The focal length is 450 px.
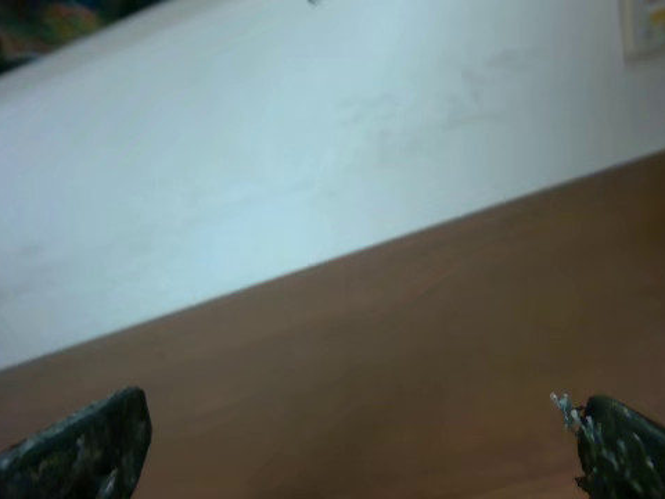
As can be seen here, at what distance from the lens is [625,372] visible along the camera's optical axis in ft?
1.060

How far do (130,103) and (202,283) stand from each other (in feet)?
0.901

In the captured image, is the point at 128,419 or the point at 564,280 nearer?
the point at 128,419

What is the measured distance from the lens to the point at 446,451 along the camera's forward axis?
1.088 ft

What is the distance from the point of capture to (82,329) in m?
0.771

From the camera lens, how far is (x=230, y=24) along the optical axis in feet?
1.804

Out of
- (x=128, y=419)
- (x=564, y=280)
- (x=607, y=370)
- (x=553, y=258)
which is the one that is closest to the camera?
(x=128, y=419)

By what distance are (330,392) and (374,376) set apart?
4.6 cm

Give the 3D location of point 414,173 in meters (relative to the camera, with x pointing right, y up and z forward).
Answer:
(0.115, 0.104, 0.616)

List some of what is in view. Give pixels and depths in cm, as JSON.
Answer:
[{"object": "pale wall", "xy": [344, 165], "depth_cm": 61.7}]

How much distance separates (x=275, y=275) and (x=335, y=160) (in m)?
0.205

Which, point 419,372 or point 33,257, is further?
point 33,257

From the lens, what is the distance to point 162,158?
631mm

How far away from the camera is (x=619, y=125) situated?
56.6cm

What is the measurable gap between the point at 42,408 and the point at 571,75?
0.829 m

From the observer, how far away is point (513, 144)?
0.587 meters

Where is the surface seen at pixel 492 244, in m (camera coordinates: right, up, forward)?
(0.199, 0.006, 0.545)

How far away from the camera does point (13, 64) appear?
23.05 inches
